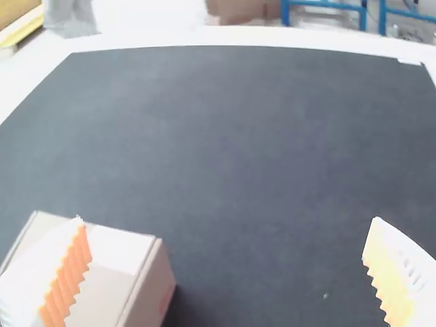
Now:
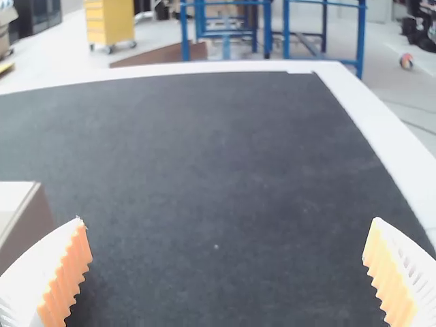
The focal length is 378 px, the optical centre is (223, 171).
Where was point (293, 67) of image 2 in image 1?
[403, 53]
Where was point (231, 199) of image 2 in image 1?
[343, 237]
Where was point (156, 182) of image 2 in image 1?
[271, 205]
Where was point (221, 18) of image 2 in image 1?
out of view
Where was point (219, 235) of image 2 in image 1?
[329, 281]
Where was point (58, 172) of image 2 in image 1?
[166, 178]
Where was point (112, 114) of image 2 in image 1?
[220, 99]
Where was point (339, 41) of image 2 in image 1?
out of view
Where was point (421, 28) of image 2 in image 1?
out of view
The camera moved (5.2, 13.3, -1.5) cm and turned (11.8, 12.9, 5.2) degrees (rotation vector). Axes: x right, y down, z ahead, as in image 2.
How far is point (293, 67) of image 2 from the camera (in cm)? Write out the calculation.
Match in image 1: (403, 53)
Lens distortion: too large to triangulate
Depth: about 99.2 cm
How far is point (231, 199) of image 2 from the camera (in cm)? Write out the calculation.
Match in image 1: (343, 237)
Lens distortion: too large to triangulate
Depth: about 46.3 cm
